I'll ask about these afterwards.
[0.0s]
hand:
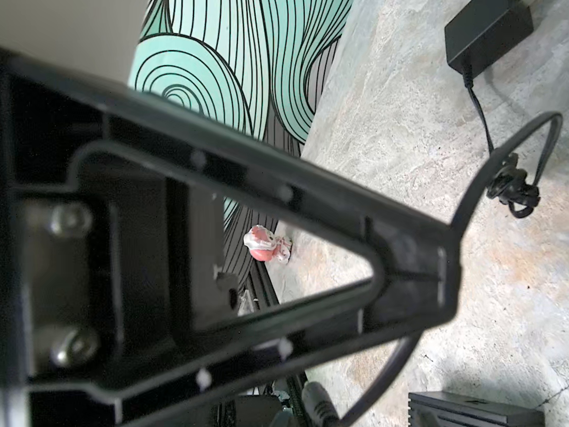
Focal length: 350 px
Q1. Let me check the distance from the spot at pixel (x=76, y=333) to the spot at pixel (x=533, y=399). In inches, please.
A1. 7.4

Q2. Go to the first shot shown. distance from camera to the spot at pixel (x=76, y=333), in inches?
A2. 2.7

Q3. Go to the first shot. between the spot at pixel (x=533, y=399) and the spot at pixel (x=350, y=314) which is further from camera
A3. spot at pixel (x=533, y=399)

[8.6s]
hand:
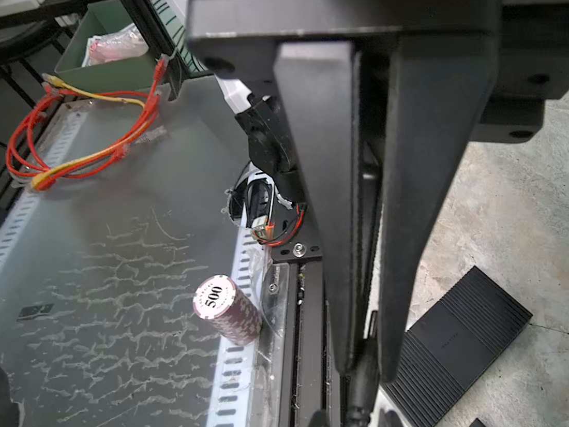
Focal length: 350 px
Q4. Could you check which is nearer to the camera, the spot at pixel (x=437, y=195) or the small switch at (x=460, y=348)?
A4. spot at pixel (x=437, y=195)

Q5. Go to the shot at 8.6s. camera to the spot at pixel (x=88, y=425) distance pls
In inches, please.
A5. 14.9

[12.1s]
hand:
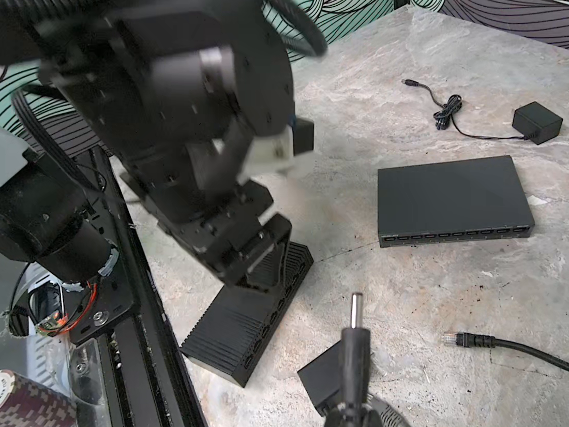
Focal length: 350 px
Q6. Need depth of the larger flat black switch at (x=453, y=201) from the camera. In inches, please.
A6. 14.0

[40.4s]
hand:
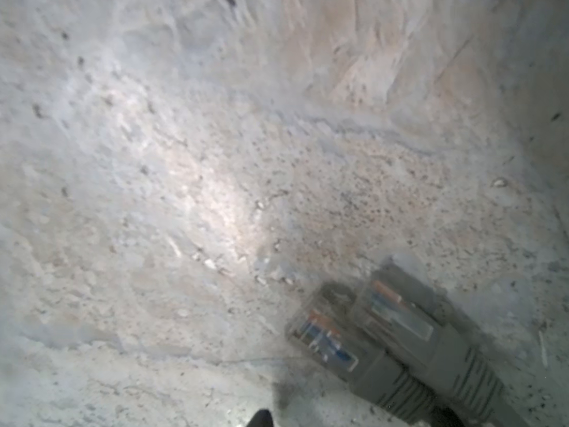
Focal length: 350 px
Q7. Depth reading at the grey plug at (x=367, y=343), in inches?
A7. 3.4

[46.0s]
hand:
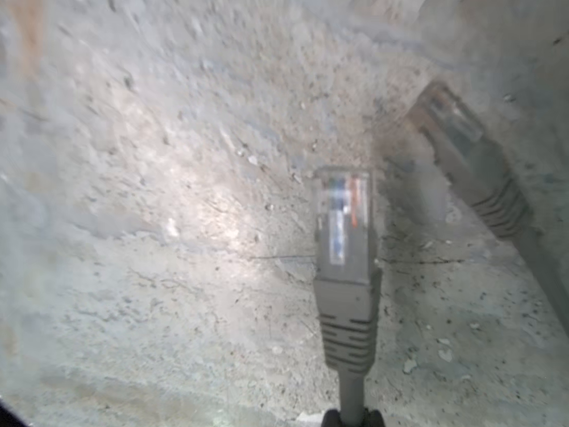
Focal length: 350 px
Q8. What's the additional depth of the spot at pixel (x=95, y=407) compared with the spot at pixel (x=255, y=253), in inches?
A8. 0.9

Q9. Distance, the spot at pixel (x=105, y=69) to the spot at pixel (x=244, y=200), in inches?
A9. 1.8

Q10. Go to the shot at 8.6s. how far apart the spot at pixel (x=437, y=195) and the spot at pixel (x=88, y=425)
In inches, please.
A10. 16.7

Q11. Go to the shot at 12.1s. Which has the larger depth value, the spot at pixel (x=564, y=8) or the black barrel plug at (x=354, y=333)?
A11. spot at pixel (x=564, y=8)

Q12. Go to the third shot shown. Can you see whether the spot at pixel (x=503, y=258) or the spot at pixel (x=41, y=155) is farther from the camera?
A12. spot at pixel (x=41, y=155)

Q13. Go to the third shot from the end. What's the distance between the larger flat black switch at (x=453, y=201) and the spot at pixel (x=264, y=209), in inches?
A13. 8.6

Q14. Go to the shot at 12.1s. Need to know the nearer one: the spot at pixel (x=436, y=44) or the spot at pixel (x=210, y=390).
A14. spot at pixel (x=210, y=390)

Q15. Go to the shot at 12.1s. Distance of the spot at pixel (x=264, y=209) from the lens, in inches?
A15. 10.5

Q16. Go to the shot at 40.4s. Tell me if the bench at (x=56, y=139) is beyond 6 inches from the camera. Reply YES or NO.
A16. NO

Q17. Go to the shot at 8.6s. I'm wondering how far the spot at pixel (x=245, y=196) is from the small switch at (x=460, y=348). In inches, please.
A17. 12.5

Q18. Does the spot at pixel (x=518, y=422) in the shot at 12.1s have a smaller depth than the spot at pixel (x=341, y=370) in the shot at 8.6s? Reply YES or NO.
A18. NO

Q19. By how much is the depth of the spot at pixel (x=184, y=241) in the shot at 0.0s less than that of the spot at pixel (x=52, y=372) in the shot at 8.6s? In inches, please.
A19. 13.5

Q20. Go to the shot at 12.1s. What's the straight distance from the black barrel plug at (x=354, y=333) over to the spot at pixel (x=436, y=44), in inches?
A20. 27.4

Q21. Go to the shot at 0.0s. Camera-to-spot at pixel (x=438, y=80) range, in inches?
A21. 10.7

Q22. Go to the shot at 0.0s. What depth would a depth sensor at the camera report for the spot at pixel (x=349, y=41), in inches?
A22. 18.3

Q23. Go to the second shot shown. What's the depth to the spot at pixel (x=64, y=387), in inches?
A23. 16.2

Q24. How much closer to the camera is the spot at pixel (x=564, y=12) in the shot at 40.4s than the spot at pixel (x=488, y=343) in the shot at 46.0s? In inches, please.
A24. 1.7

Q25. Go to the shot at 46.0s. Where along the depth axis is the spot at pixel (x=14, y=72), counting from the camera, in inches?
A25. 4.2

